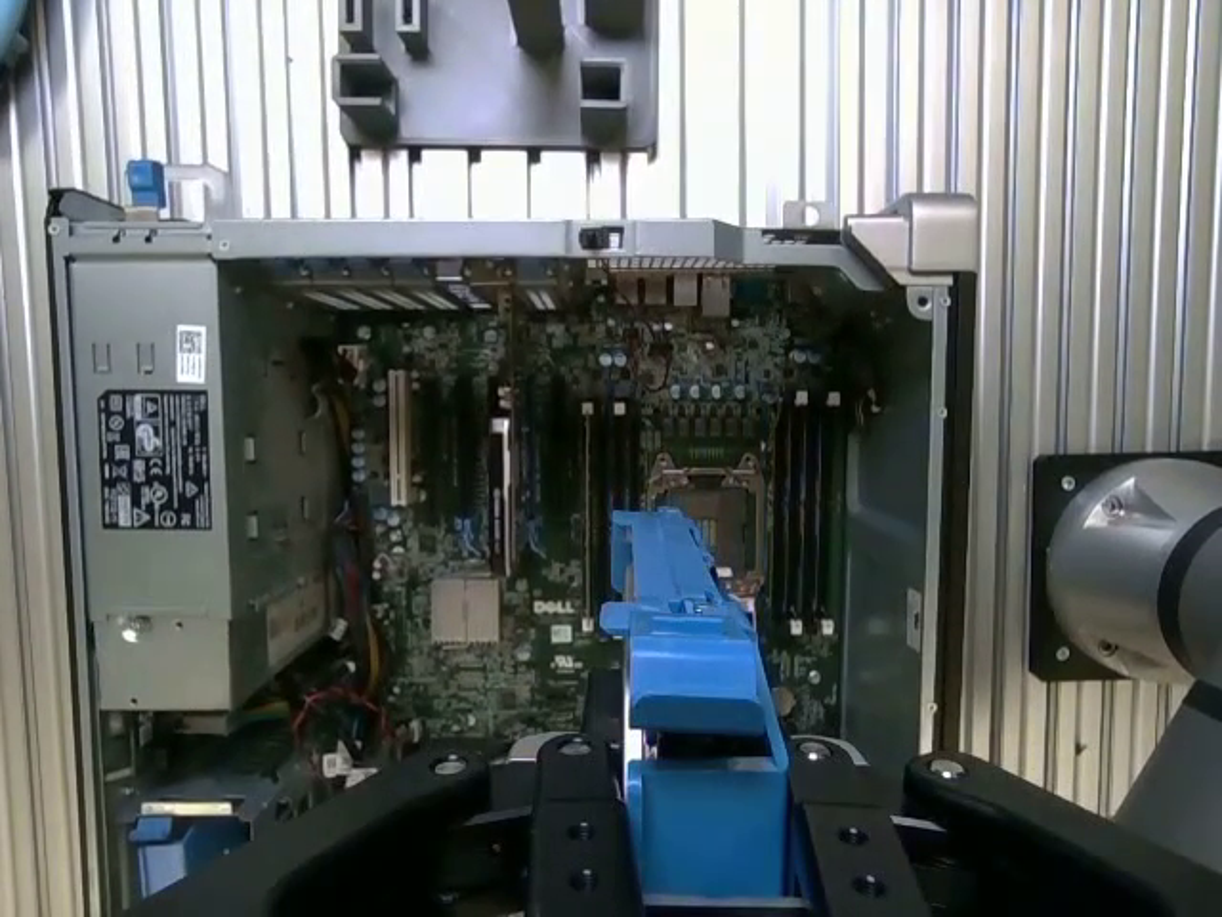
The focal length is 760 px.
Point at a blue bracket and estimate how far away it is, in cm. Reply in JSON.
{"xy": [711, 812], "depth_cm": 10.6}
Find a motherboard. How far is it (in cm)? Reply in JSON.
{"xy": [516, 421], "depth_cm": 43.2}
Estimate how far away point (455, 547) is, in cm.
50.0
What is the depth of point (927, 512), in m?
0.362
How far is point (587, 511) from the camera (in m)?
0.497
